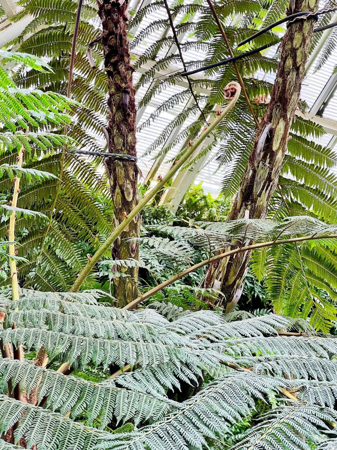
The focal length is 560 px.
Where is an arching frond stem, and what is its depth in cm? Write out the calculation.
Location: (152, 193)
Opposite edges: (72, 290), (239, 85)
Apparent size = sqrt((239 - 72)^2 + (290 - 85)^2) = 264 px
Physical size ≈ 125.0 cm
Distance from the camera = focal length * physical size / apparent size = 560 * 125.0 / 264 = 265.2 cm
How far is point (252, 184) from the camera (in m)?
3.39
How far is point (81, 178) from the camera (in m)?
3.65
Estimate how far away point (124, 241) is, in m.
3.19
